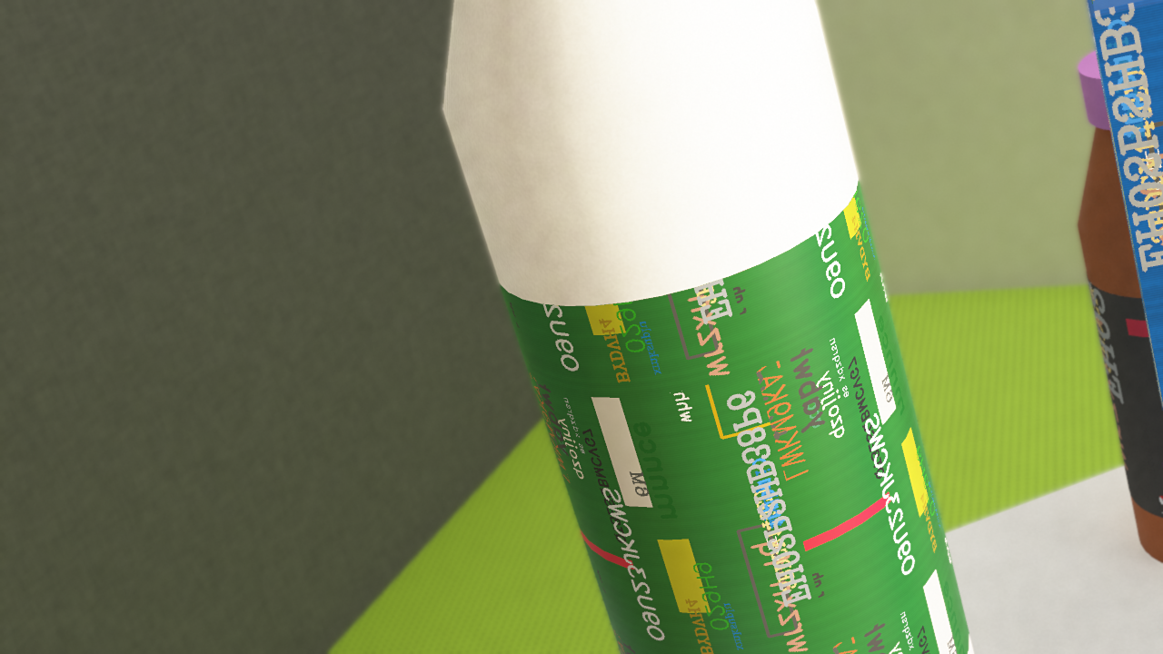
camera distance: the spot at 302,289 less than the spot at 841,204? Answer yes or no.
no
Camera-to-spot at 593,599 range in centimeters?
The spot at 593,599 sits 337 cm from the camera.
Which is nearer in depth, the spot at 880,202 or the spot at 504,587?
Between the spot at 504,587 and the spot at 880,202, the nearer to the camera turns out to be the spot at 504,587.
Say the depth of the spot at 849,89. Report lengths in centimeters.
The spot at 849,89 has a depth from the camera of 398 cm.
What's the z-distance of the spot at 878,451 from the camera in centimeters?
From the viewpoint of this photo, the spot at 878,451 is 38 cm away.
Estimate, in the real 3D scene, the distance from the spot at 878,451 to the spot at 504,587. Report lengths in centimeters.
The vector from the spot at 878,451 to the spot at 504,587 has a length of 315 cm.
